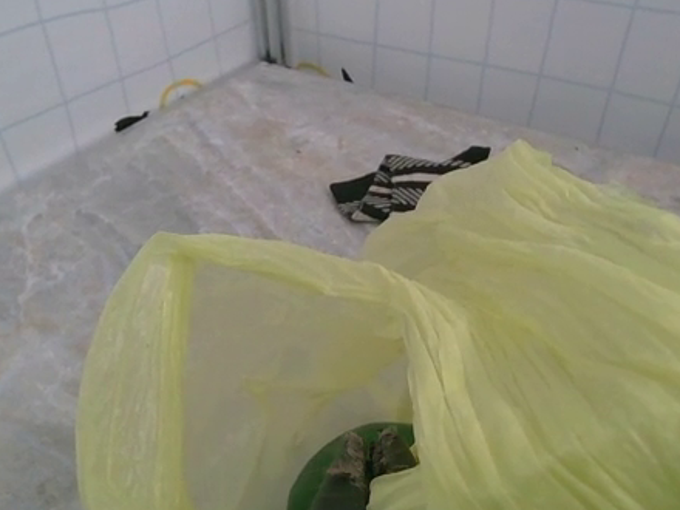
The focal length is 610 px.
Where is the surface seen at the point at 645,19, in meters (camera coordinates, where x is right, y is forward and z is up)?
(0.303, 0.588, 0.234)

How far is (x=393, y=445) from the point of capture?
0.282 feet

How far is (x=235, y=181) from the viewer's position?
559 mm

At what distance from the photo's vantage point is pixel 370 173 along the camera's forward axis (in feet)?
1.782

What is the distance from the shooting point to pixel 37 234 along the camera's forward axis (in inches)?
19.83

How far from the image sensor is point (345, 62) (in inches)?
31.81

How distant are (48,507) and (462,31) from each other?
2.025 ft

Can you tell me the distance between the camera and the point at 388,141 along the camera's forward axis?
611 millimetres

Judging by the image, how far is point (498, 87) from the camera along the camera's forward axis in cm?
70.9

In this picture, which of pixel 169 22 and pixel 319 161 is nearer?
pixel 319 161

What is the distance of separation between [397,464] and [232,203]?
46.8cm

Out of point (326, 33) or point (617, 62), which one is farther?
point (326, 33)

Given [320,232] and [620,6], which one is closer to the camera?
[320,232]

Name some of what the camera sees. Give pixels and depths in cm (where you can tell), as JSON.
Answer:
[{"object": "striped cloth", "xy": [405, 183], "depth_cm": 50.7}, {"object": "pale yellow bag", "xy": [583, 353]}]

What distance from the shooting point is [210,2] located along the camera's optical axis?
2.418 feet

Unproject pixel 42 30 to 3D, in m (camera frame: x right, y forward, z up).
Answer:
(-0.277, 0.573, 0.209)

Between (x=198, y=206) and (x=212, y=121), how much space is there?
16.3 centimetres

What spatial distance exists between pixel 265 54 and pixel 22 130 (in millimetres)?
355
